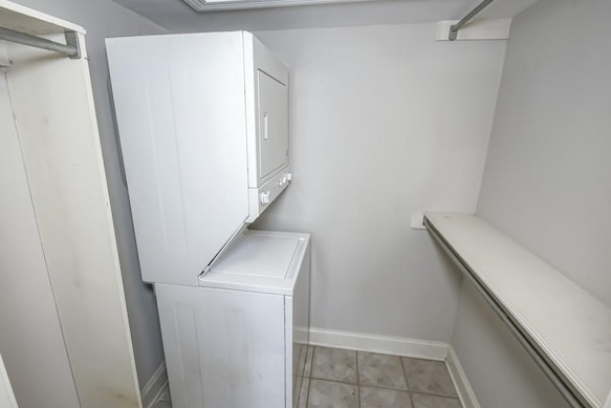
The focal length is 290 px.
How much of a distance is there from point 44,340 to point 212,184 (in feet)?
2.87

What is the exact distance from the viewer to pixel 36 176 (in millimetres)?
968

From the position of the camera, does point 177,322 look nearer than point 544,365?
No

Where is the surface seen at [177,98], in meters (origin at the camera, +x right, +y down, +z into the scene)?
(-0.48, -0.40, 1.06)

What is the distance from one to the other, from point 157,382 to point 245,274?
1018 millimetres

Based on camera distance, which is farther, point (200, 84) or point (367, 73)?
point (367, 73)

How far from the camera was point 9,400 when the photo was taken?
2.14 feet

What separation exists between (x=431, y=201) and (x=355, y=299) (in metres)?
0.84

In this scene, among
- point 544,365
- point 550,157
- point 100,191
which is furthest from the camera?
point 550,157

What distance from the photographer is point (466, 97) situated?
1629 millimetres

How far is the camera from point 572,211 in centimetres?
106

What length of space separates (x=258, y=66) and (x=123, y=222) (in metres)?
1.00

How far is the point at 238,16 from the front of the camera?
147 centimetres

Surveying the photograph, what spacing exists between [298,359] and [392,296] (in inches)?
31.5

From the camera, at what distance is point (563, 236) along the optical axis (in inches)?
43.3

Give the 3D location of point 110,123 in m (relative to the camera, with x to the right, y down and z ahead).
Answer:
(-0.89, -0.37, 1.28)

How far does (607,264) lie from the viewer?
924 millimetres

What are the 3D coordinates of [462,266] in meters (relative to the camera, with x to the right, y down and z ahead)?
(0.67, 0.27, 1.24)

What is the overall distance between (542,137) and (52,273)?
203 cm

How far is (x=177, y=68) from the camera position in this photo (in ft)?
3.38

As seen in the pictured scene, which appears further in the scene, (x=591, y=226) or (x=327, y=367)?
(x=327, y=367)

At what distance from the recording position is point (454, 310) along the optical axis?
1.98 m

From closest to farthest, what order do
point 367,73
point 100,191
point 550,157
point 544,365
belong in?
point 544,365
point 100,191
point 550,157
point 367,73
